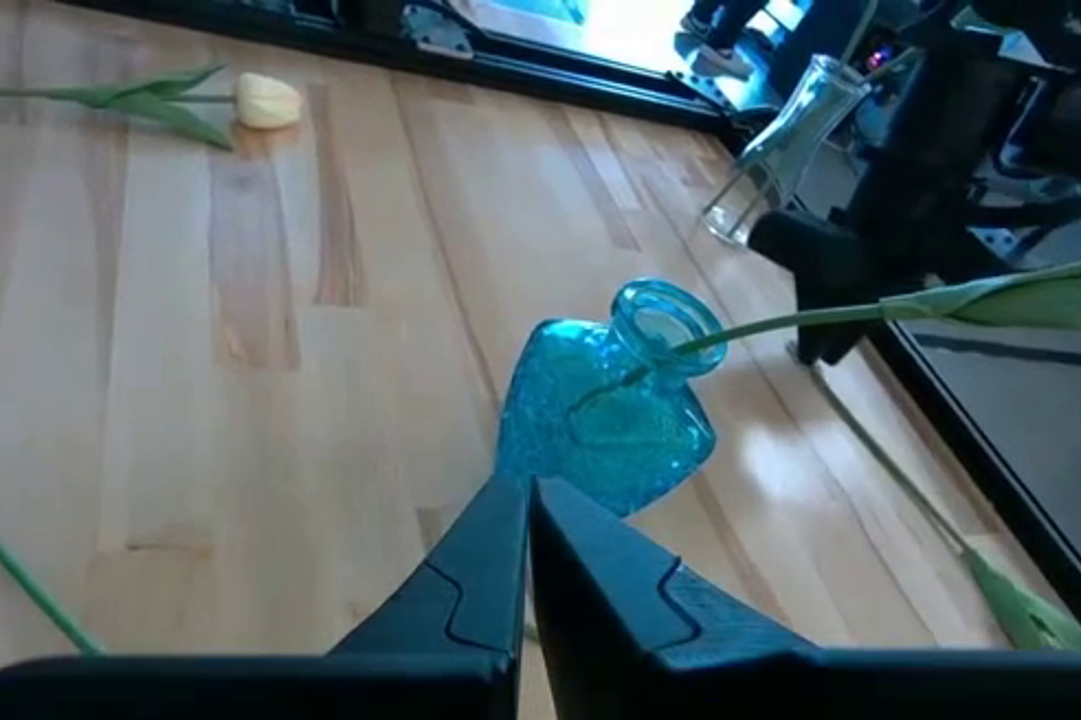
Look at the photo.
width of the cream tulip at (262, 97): 2 inches
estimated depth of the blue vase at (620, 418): 11 inches
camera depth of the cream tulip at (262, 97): 18 inches
